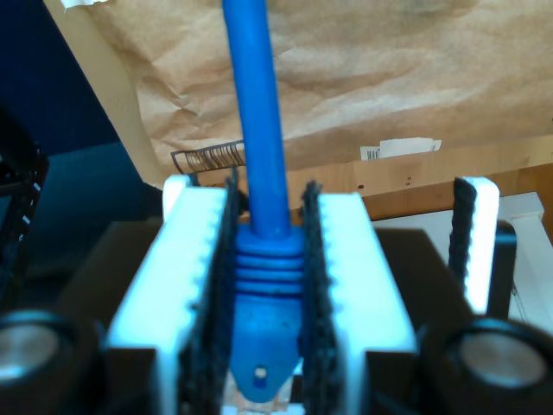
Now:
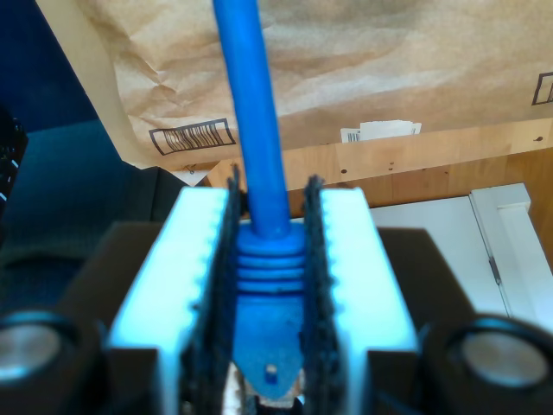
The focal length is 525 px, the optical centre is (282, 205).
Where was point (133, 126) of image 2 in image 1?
[155, 149]
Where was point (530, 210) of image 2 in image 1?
[543, 219]
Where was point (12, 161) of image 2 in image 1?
[34, 184]
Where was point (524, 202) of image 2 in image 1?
[537, 211]
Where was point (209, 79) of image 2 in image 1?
[230, 101]
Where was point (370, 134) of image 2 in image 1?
[389, 151]
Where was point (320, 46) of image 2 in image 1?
[340, 67]
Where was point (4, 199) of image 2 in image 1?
[27, 222]
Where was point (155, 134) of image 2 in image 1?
[176, 156]
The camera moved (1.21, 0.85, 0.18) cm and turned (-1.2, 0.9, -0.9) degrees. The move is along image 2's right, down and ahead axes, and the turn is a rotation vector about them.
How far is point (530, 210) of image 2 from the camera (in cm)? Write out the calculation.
Same point in image 1: (543, 219)
Lens distortion: small
Corrected for the turn = (543, 219) rotated by (1.2, -0.9, 0.9) degrees = (533, 212)
Disparity in x = 533 - 530 = 3 px, too small to triangulate
Estimated depth ~ 210.7 cm
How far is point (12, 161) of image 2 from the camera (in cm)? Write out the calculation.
Same point in image 1: (34, 184)
Lens distortion: small
Corrected for the turn = (34, 184) rotated by (1.2, -0.9, 0.9) degrees = (24, 169)
Disparity in x = 24 - 12 = 12 px
Pixels from centre = 24 - 282 = -258 px
Depth = (focal length * move right - pixels from centre * move ahead) / disparity = (525 * 1.21 - (-258) * 0.18) / 12 = (635.25 - (-46.44)) / 12 = 681.69 / 12 = 56.8 cm
